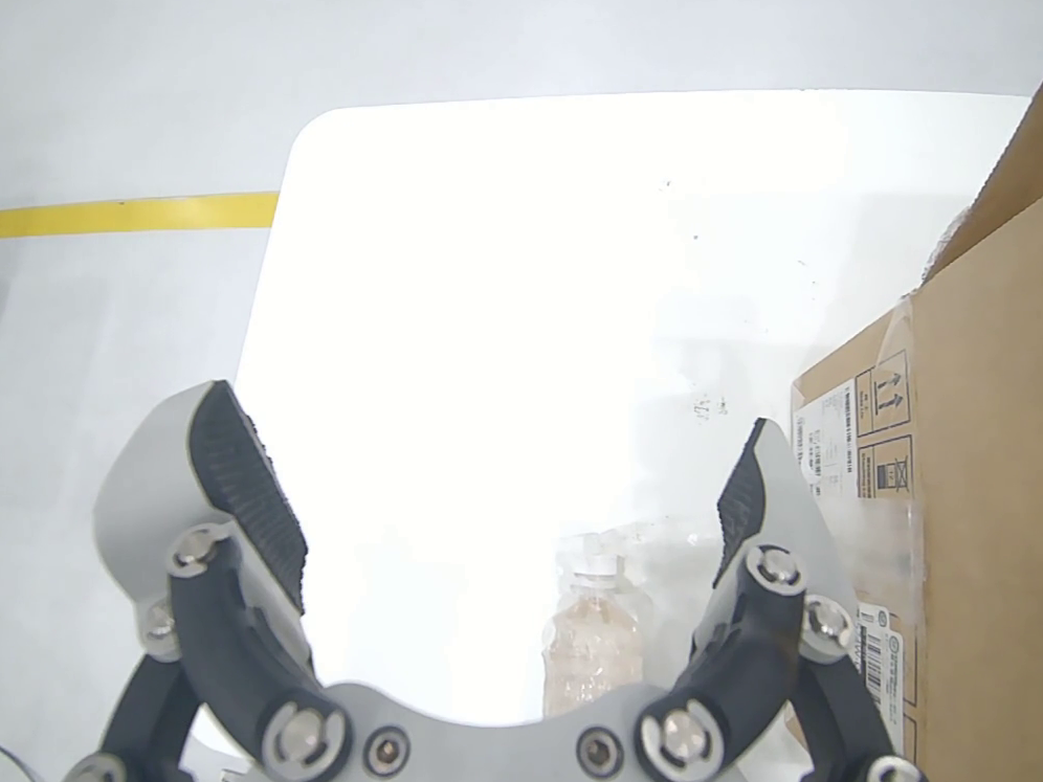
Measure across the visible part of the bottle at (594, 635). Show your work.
True size ≈ 5.9 cm
Opposite edges: (552, 635), (641, 637)
Size in the image = √((641 − 552)² + (637 − 635)²) = 89 px
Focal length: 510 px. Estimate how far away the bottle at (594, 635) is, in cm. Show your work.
Depth = focal length × true size ÷ size in the image = 510 × 5.9 ÷ 89 = 33.8 cm
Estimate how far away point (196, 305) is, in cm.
124.3
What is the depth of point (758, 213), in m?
0.41
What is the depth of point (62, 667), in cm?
109.4
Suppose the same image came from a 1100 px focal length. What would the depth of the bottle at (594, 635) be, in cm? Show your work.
Depth = focal length × true size ÷ size in the image = 1100 × 5.9 ÷ 89 = 72.9 cm
